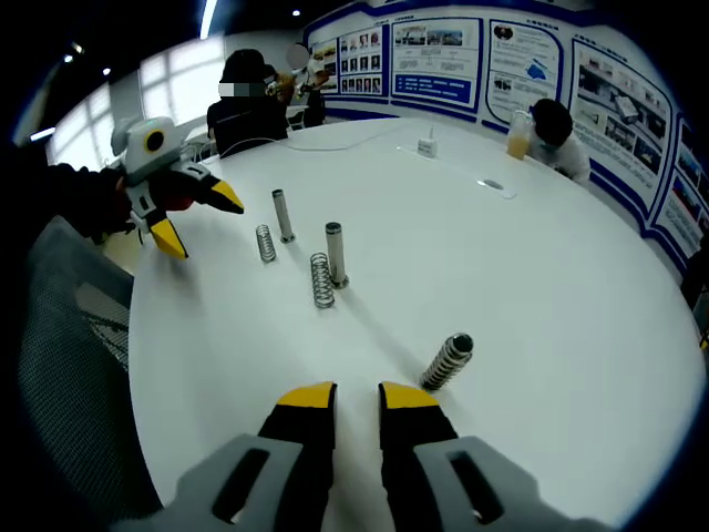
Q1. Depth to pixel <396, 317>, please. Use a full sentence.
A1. Measured from the camera, pixel <396, 317> is 174 mm away.

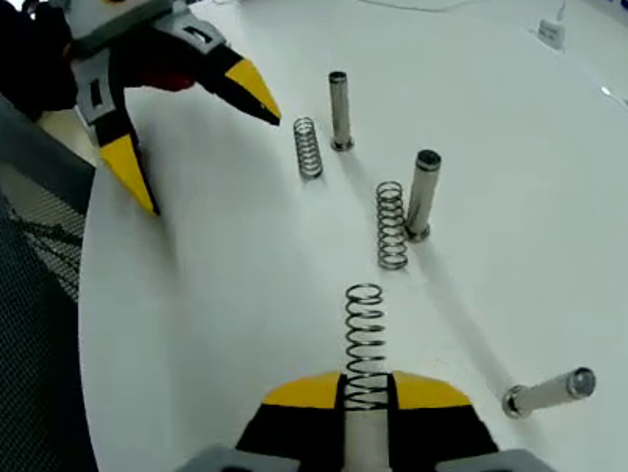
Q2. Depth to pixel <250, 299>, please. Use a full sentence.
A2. Measured from the camera, pixel <250, 299> is 173 mm away.

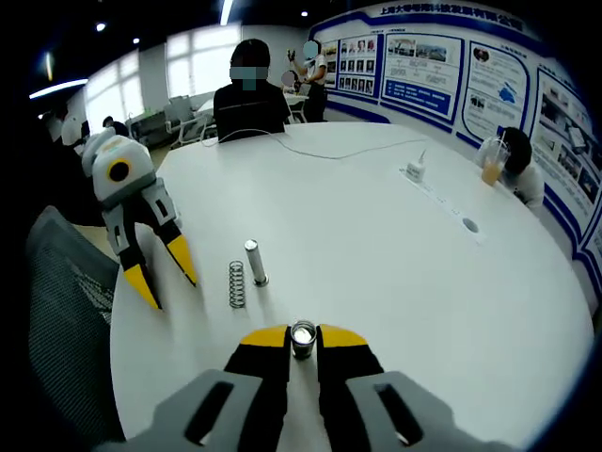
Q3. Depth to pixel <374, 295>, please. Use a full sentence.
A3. Measured from the camera, pixel <374, 295> is 193 mm away.

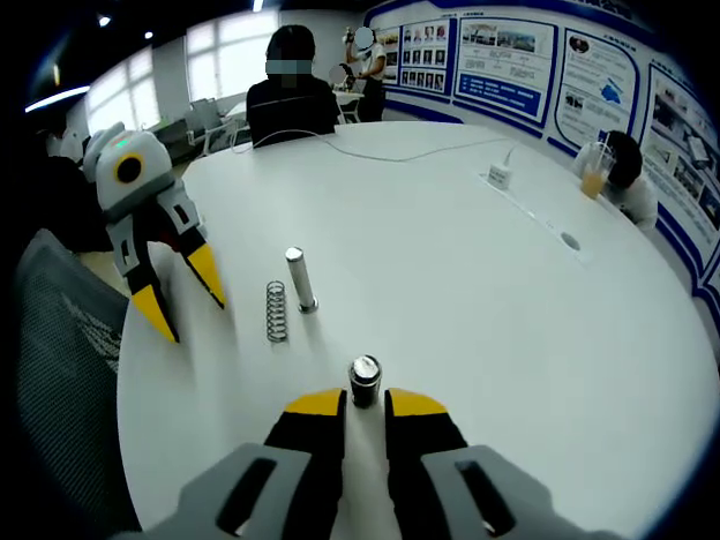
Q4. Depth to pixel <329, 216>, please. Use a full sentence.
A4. Measured from the camera, pixel <329, 216> is 288 mm away.

